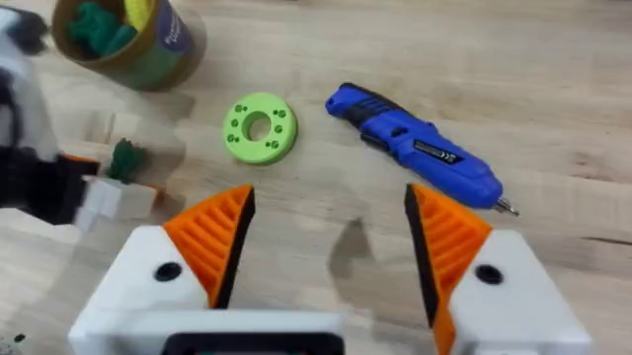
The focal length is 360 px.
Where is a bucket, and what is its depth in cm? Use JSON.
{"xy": [150, 64], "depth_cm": 43.6}
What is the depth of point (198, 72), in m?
0.488
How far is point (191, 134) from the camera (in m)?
0.471
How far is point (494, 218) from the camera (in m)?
0.373
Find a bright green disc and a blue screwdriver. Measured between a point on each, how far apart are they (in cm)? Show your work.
Bright green disc: pixel (260, 152), depth: about 42.2 cm
Blue screwdriver: pixel (407, 136), depth: about 36.5 cm
Gap across the image: about 15.8 cm
Depth gap = 42.2 - 36.5 = 5.7 cm
Straight-line distance = sqrt(gap across the image^2 + depth gap^2) = sqrt(15.8^2 + 5.7^2) = 16.8 cm
